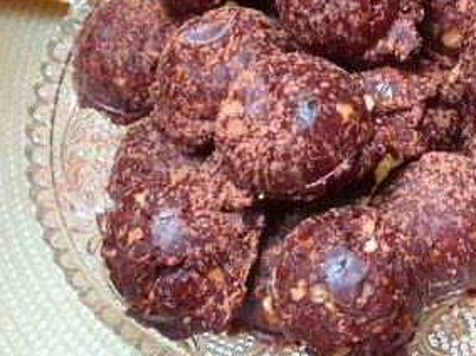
By my estimate, the chocolate walnut ball at pixel x=182, y=252 is 37.4 cm from the camera.
The chocolate walnut ball at pixel x=182, y=252 has a width of 3.9 cm.
